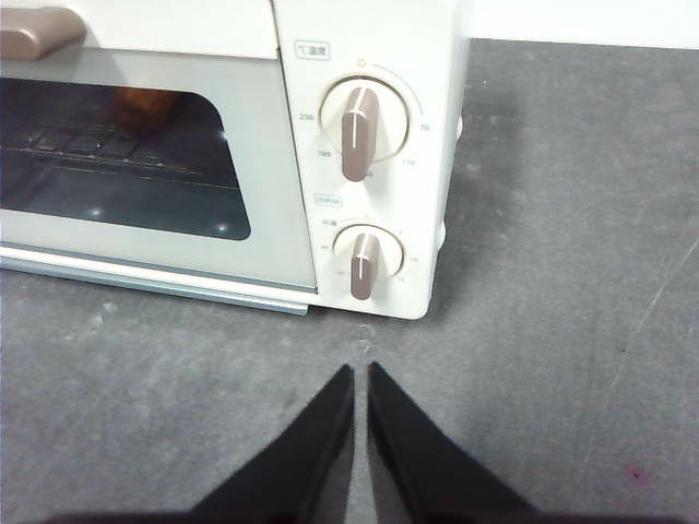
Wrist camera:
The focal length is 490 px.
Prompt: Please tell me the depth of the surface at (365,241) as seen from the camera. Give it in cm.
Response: 23.4

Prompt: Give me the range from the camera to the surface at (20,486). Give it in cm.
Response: 25.0

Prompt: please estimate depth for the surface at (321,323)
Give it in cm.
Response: 31.6

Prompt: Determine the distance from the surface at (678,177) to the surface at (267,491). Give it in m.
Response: 0.445

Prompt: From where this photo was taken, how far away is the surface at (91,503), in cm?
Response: 24.4

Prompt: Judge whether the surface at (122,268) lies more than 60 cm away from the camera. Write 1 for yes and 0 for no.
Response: 0

